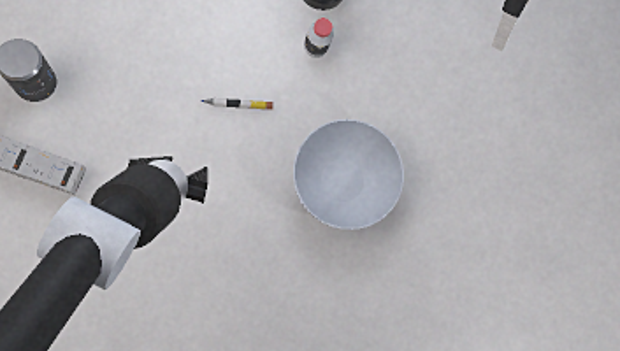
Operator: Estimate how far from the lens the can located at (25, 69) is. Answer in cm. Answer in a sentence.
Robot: From where the picture was taken, the can located at (25, 69) is about 116 centimetres away.
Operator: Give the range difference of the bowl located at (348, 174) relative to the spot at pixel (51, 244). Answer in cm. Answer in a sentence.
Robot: Taking the spot at pixel (51, 244) as the reference, the bowl located at (348, 174) is farther away by 63 centimetres.
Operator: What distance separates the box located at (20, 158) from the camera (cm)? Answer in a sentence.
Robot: The range from the camera to the box located at (20, 158) is 122 centimetres.
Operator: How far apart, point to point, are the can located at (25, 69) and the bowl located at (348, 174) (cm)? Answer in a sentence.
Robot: The segment joining the can located at (25, 69) and the bowl located at (348, 174) has a length of 53 centimetres.
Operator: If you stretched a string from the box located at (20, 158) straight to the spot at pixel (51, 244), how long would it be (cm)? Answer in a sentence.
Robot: A string stretched from the box located at (20, 158) to the spot at pixel (51, 244) would measure 59 centimetres.
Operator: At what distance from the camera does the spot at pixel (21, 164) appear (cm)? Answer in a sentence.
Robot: Relative to the camera, the spot at pixel (21, 164) sits at a depth of 122 centimetres.
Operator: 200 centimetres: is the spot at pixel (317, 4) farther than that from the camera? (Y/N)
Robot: N
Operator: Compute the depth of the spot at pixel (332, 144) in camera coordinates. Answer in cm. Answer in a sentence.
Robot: Relative to the camera, the spot at pixel (332, 144) sits at a depth of 131 centimetres.
